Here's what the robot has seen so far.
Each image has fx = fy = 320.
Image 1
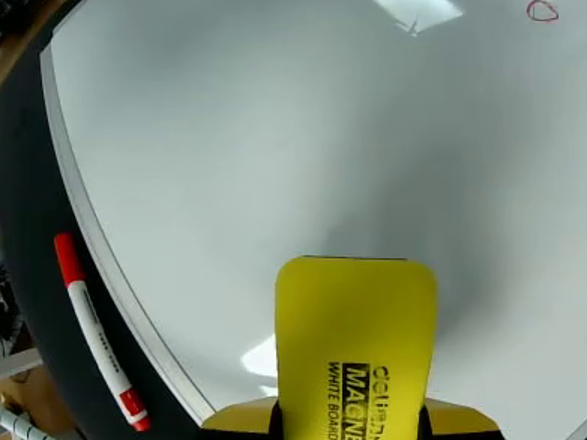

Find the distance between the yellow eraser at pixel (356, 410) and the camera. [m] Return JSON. {"estimate_m": 0.077}
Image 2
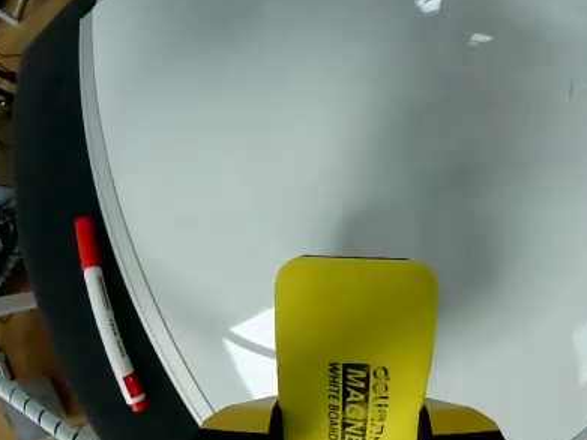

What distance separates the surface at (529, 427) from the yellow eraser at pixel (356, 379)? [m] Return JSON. {"estimate_m": 0.180}
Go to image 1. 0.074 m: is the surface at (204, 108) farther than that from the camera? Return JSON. {"estimate": true}
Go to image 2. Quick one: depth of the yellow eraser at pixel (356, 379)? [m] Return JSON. {"estimate_m": 0.081}
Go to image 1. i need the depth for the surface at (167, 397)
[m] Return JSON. {"estimate_m": 0.164}
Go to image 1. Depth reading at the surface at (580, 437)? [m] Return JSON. {"estimate_m": 0.107}
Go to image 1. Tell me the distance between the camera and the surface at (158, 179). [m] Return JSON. {"estimate_m": 0.172}
